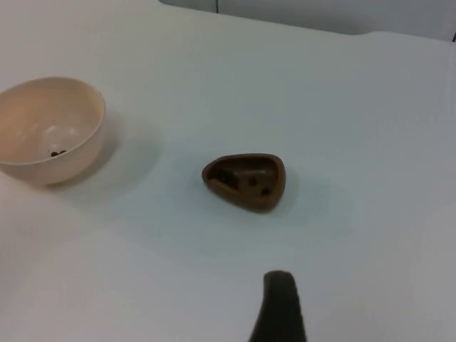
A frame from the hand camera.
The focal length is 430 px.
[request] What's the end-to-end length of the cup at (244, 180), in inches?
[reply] Approx. 3.5 in.
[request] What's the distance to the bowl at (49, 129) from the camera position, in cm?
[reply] Approx. 55.7 cm.
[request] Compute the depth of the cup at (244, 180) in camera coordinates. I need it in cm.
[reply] Approx. 48.7 cm.
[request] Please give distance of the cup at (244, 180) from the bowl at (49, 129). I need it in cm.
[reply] Approx. 26.4 cm.
